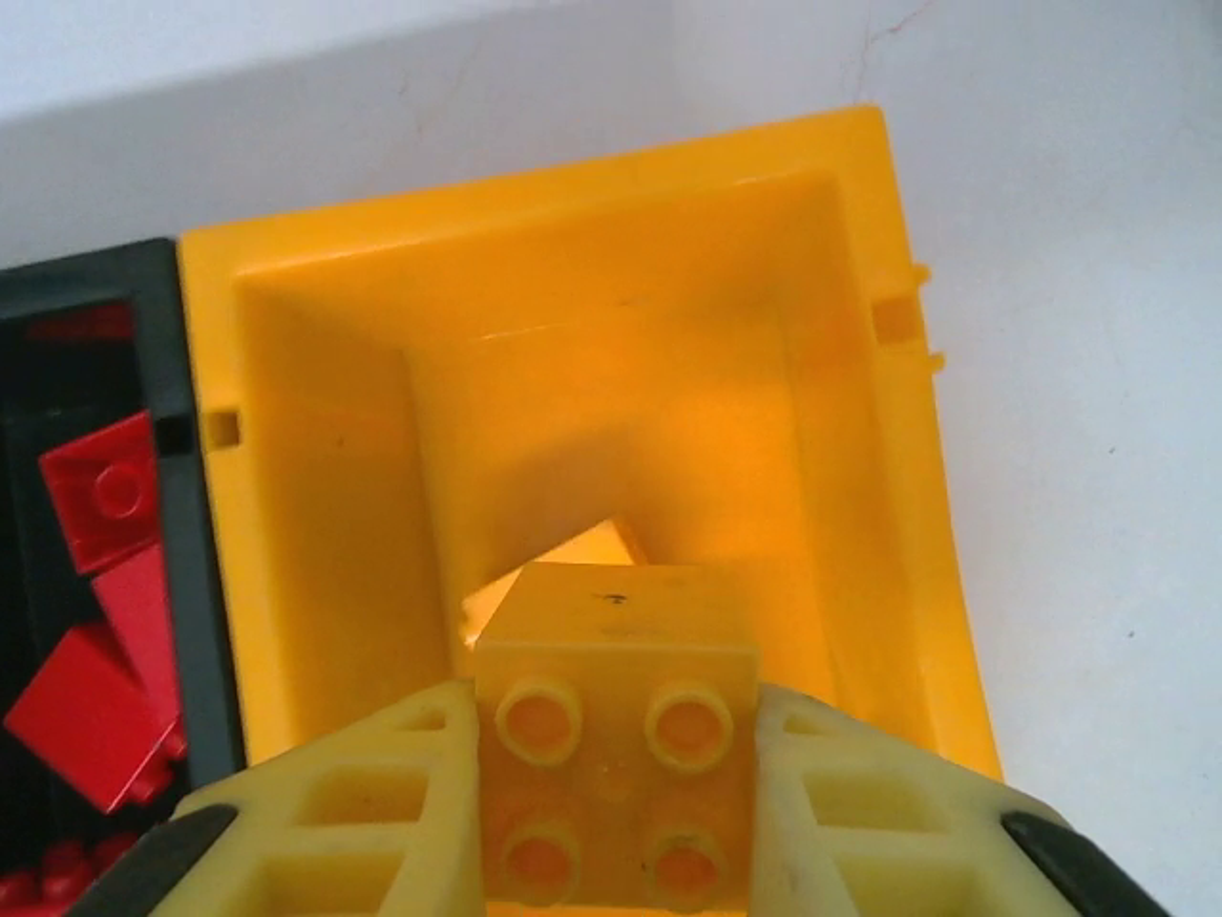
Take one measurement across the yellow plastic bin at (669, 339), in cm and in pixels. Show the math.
Real span ≈ 11.8 cm
Edges: (219, 546), (936, 439)
Apparent span = √((936 − 219)² + (546 − 439)²) = 725 px
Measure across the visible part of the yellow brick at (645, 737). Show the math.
Real span ≈ 2.8 cm
Edges: (482, 735), (751, 739)
Apparent span = √((751 − 482)² + (739 − 735)²) = 269 px
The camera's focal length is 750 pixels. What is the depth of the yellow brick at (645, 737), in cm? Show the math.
Distance = focal length × real span ÷ apparent span = 750 × 2.8 ÷ 269 = 7.8 cm
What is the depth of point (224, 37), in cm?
21.1
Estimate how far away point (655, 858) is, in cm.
8.0
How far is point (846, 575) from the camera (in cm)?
15.5
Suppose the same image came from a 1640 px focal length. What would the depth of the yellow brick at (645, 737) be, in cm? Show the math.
Distance = focal length × real span ÷ apparent span = 1640 × 2.8 ÷ 269 = 17.1 cm
